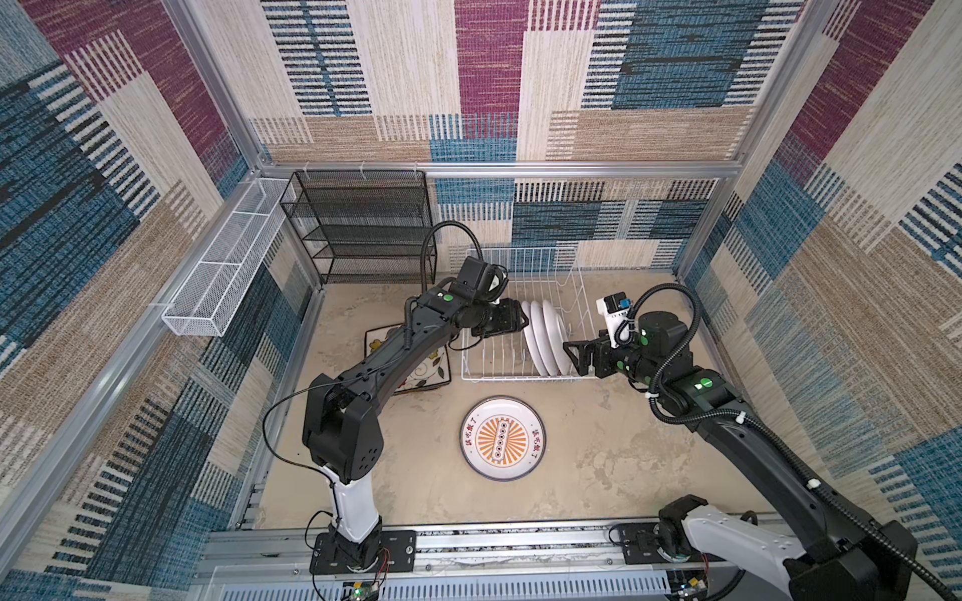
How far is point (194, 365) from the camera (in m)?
0.74
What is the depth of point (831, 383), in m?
0.73
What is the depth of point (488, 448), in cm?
87.7
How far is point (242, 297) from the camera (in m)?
0.73
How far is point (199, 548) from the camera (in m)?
0.75
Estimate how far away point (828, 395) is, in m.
0.74
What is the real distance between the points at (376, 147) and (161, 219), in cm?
46.2
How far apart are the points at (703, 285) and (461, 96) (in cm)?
87.6
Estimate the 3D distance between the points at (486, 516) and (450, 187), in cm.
80.5
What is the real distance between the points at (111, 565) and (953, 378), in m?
1.26
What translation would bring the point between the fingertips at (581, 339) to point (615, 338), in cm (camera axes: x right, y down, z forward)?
3.0, -1.0, -11.2
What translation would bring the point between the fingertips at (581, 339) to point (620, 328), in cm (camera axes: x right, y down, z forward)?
3.7, -2.7, -11.7
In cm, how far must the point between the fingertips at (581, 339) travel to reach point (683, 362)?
22.7
